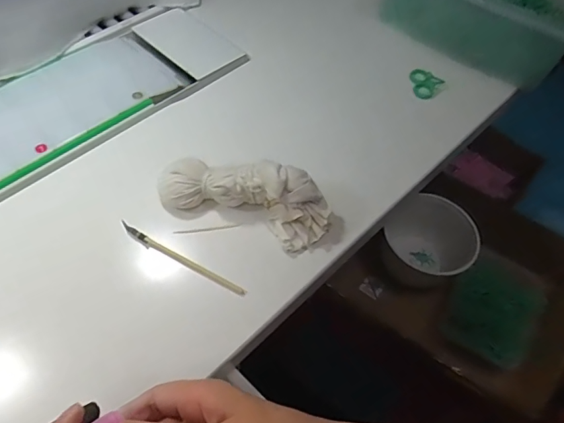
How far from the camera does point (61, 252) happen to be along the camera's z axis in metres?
0.696

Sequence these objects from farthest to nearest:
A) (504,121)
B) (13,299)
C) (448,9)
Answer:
(504,121) > (13,299) > (448,9)

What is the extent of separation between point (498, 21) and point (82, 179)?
582mm

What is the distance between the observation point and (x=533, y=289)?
0.714 metres

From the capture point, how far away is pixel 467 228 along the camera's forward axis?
0.695m

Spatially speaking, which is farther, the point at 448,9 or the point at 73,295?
the point at 73,295

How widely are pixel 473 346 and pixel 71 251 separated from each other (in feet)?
1.984

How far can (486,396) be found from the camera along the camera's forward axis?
1.748 feet

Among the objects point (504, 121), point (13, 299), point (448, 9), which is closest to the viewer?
point (448, 9)

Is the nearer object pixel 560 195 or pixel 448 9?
pixel 448 9

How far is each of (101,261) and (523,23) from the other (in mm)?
651

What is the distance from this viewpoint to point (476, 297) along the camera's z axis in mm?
646

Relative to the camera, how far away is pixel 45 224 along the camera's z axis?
2.246 feet

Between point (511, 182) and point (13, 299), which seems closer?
point (13, 299)

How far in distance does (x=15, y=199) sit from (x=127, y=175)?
16.3 centimetres

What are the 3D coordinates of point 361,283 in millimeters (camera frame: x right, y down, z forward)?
(122, 111, 703)

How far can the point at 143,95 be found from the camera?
1.636 feet

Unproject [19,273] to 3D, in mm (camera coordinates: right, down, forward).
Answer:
(-391, 93, 670)

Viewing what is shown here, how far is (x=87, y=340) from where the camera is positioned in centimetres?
71.1

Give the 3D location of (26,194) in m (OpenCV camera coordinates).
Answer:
(-0.374, -0.024, 0.663)

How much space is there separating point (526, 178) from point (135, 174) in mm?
1175

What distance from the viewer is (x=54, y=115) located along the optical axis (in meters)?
0.472

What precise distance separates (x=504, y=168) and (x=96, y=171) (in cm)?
120.6
